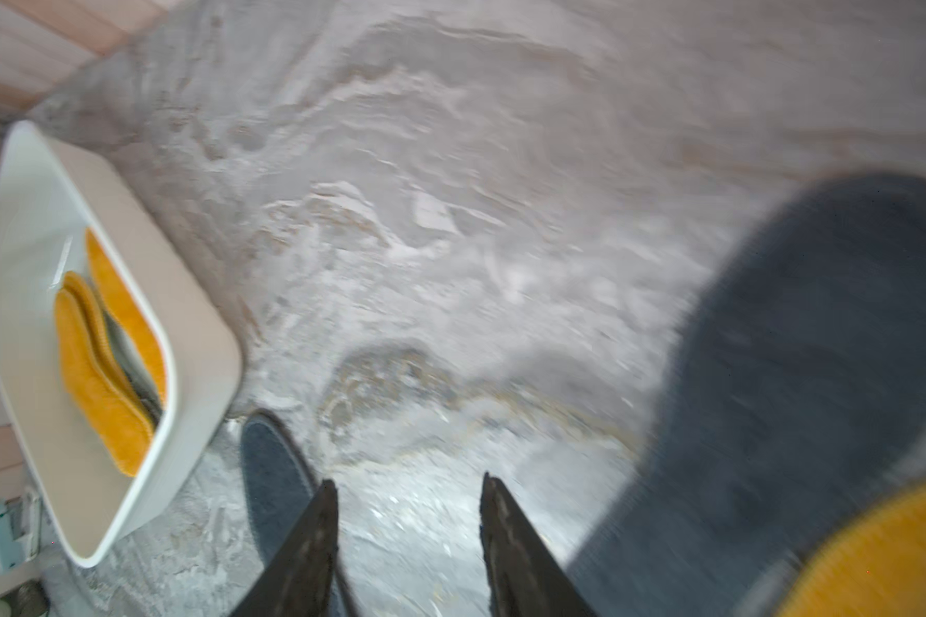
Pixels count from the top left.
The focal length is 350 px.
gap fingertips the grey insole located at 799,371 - 17.6cm
